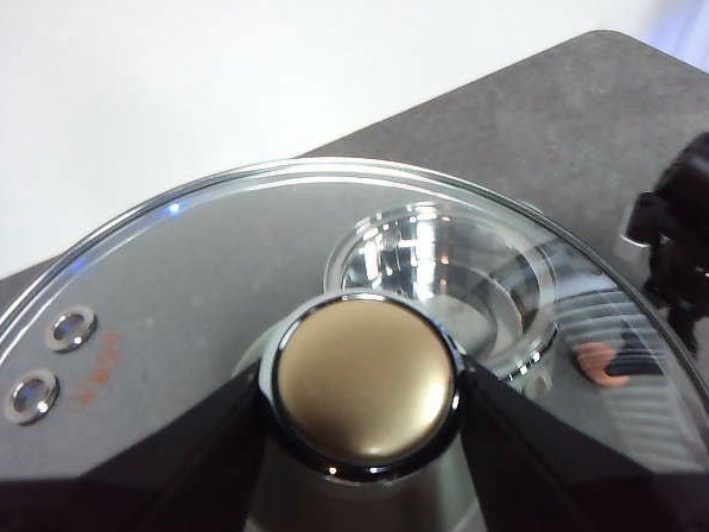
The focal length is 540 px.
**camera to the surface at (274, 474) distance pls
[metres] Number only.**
0.114

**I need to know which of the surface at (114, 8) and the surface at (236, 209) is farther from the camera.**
surface at (114, 8)

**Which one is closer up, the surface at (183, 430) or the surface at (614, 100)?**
surface at (183, 430)

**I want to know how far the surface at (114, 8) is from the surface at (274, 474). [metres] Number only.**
0.692

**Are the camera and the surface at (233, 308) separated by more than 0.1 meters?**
yes

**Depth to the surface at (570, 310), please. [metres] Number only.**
0.198

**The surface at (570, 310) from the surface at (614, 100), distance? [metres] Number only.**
0.883

